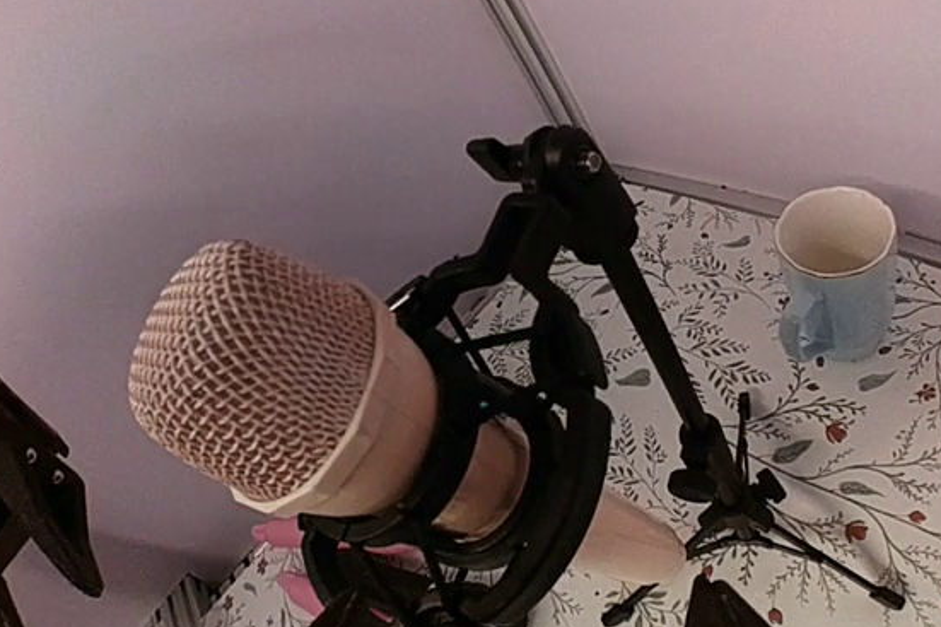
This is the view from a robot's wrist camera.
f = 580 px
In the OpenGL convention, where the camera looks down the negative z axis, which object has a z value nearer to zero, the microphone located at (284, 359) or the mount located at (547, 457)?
the microphone

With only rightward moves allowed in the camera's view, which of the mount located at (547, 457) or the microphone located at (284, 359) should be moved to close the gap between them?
the microphone

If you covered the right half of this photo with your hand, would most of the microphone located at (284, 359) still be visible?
yes

